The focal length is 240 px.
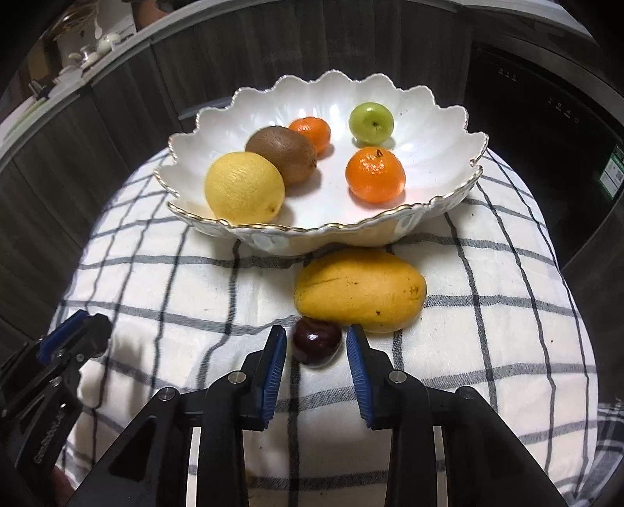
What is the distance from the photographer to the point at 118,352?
140 millimetres

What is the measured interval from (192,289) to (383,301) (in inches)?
5.50

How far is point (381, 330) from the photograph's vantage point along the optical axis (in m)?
0.13

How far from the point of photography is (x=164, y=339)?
0.484ft

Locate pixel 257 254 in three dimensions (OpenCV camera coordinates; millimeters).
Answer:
(-44, -11, 179)

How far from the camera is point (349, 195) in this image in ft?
0.64

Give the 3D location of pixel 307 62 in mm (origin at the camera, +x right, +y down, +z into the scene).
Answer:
(-23, -620, 521)

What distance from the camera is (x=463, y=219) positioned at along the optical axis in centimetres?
18.0

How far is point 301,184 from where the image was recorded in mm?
208

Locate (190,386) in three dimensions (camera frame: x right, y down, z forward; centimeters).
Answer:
(-8.2, 7.7, 12.8)

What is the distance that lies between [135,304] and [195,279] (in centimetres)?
6.6

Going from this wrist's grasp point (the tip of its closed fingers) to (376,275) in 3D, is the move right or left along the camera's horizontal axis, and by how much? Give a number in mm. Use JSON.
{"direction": "right", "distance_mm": 31}

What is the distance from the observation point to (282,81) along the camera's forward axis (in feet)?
0.81

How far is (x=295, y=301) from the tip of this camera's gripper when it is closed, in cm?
2.4

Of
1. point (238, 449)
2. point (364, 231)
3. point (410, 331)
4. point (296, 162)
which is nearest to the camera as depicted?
point (238, 449)

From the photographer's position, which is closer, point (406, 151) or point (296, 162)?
point (296, 162)

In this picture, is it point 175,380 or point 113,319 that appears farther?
point 113,319

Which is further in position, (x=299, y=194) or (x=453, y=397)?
(x=299, y=194)

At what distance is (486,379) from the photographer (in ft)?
0.37

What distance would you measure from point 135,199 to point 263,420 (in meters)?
0.33

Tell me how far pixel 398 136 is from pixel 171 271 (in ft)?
0.90

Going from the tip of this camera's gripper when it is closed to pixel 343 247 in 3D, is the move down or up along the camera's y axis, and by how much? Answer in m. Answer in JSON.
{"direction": "up", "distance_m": 0.050}

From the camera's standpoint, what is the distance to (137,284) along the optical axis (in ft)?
0.57

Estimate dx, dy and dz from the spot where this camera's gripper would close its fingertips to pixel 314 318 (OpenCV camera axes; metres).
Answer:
(-0.001, -0.009, 0.004)

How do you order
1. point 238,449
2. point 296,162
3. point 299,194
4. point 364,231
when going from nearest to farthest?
point 238,449
point 364,231
point 296,162
point 299,194

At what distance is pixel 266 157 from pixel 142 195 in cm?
21.8

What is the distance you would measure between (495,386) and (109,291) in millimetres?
330
